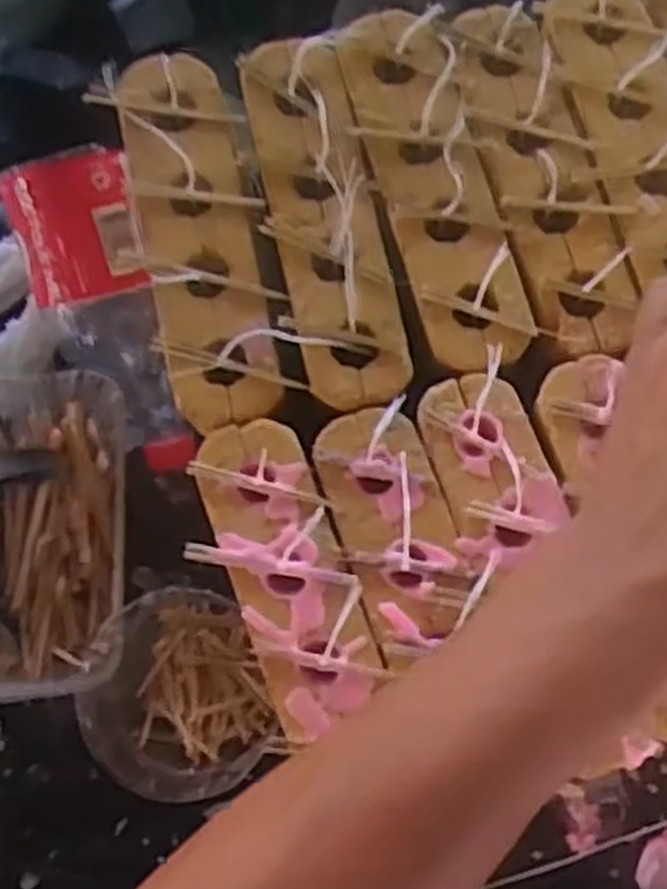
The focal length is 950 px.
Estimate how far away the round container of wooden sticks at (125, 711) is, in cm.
51.3
